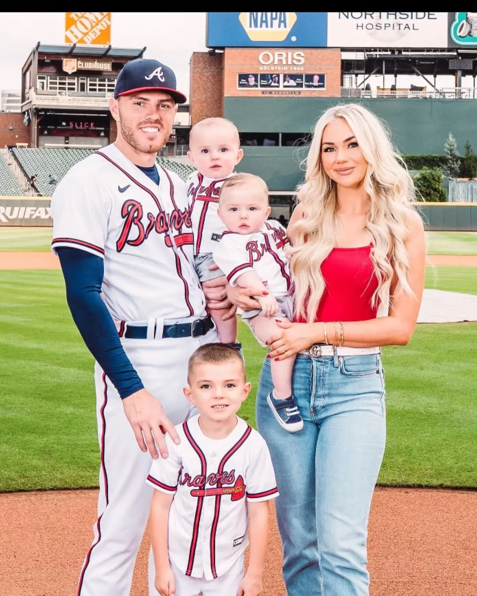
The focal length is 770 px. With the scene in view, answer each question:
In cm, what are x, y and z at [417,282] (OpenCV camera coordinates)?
(72, -6, 309)

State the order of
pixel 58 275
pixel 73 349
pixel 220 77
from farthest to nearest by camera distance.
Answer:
1. pixel 220 77
2. pixel 58 275
3. pixel 73 349

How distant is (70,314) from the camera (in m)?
12.9

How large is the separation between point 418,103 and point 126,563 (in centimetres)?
5434

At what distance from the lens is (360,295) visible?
304cm

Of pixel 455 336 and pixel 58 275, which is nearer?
pixel 455 336

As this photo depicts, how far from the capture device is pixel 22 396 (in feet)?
25.5

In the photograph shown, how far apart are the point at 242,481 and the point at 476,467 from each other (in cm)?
374

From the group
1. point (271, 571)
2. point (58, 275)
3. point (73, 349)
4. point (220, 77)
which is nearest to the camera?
point (271, 571)

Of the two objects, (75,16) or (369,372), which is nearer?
(369,372)

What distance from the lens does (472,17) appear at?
181 feet

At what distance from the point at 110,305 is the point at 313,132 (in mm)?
1115

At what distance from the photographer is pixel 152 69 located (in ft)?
10.0

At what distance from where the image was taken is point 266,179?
54.1 m

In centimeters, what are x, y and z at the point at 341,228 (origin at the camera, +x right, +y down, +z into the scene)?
(41, -28, 310)

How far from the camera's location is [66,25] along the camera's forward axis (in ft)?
218

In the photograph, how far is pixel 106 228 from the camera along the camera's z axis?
9.70ft

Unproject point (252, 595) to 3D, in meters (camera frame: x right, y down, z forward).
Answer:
(0.05, 1.07, 2.78)

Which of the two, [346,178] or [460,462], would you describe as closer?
[346,178]

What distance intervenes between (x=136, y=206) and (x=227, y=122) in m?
0.90

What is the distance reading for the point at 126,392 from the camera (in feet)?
9.23

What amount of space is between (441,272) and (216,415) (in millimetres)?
19315

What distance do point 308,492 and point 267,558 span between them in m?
1.53
